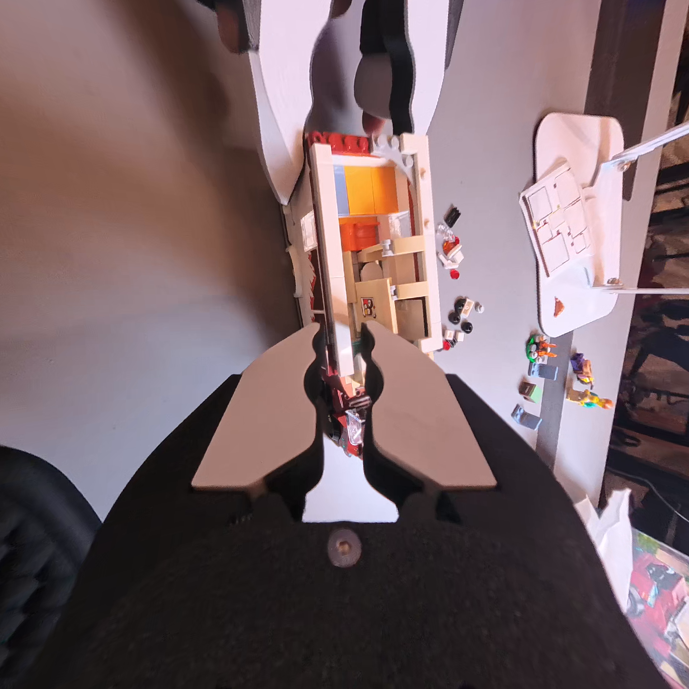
### does point 337,61 sit closer to the lens than point 466,76 does
a) No
b) Yes
b

### What is the distance between the camera and point 344,429?
a) 16.5 cm
b) 8.5 cm
a

### Estimate the camera's range to point 343,429.
a) 34.9 cm
b) 16.6 cm
b

### When you look at this photo, can you tell me which of the two, point 637,524 or point 329,306, is positioned farther away from the camera that took it?
a) point 329,306
b) point 637,524
b

### Give me the depth of point 171,261.
a) 9.9 cm
b) 16.3 cm
b

